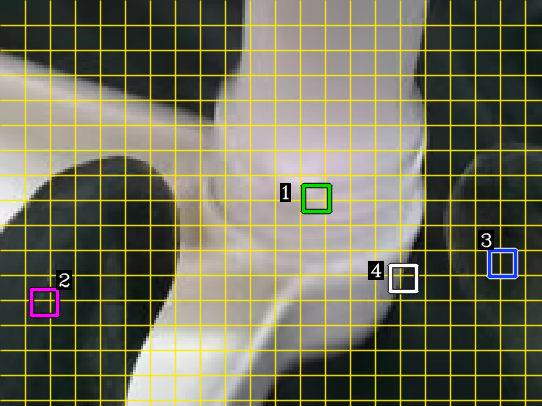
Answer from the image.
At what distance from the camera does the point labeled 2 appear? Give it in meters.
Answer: approx. 0.066 m
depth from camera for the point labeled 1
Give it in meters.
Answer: approx. 0.190 m
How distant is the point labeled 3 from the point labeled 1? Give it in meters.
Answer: approx. 0.103 m
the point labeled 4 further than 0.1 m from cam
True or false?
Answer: true
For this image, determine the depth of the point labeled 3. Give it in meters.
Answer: approx. 0.088 m
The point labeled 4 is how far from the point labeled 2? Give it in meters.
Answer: approx. 0.160 m
